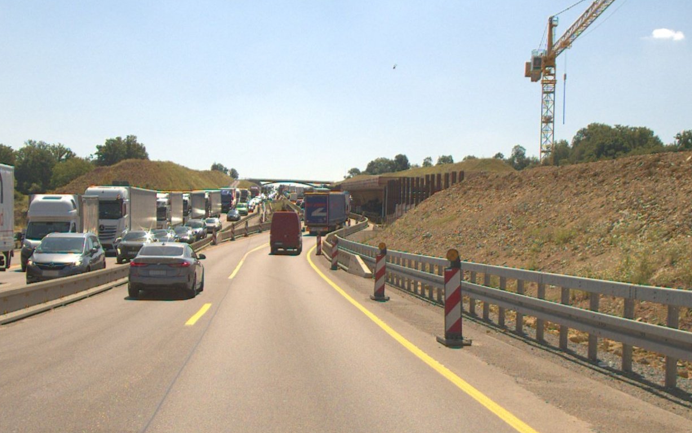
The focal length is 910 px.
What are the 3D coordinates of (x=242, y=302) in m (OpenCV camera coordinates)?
(-2.58, 2.06, 22.62)

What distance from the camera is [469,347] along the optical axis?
14.5m

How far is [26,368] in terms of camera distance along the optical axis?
36.1 ft

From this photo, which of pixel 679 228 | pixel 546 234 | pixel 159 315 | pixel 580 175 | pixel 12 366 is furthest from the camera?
pixel 580 175

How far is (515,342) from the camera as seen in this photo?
15.8 m

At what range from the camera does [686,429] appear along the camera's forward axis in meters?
8.33

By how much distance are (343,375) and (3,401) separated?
4040mm

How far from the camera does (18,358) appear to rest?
39.2ft

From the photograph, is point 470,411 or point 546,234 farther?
point 546,234

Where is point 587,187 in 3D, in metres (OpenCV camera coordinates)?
(10.29, -1.15, 39.58)

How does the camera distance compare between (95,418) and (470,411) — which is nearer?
(95,418)

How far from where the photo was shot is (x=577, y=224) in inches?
1376

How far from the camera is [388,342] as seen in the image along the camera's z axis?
1487 centimetres

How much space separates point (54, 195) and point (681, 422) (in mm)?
34476

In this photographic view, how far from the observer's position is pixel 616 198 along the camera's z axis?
34914 mm

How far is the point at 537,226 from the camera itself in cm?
3928

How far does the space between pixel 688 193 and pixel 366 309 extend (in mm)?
12969

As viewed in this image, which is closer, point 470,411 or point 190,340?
point 470,411

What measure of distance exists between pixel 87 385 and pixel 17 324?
7.32 m

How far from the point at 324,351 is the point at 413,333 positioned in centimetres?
321

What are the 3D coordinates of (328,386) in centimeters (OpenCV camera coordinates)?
(-19, 178, 1000)

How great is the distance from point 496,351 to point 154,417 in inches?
284

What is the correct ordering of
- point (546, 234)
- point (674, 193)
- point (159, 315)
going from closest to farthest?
point (159, 315) < point (674, 193) < point (546, 234)
